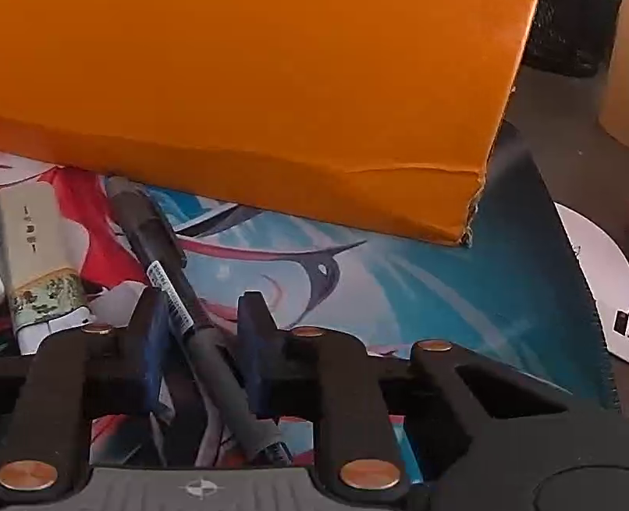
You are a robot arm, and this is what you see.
Input: Distance of the orange box at column 172, row 38 from the lens?
Output: 174mm.
Input: Find the depth of the pale lighter at column 38, row 264.
Output: 168mm from the camera.
Input: how far away is pixel column 554, row 105 from the camera in this shot
Output: Close to 351mm.
Input: what depth is pixel column 136, row 205 at
Output: 194mm.
Input: How far from the camera would you say pixel column 446, row 37 is?
Output: Looks like 167mm.
Input: What's the camera depth reading for pixel column 509, row 283?
Output: It's roughly 213mm from the lens.
Input: please estimate depth for pixel column 442, row 55
Output: Around 170mm.
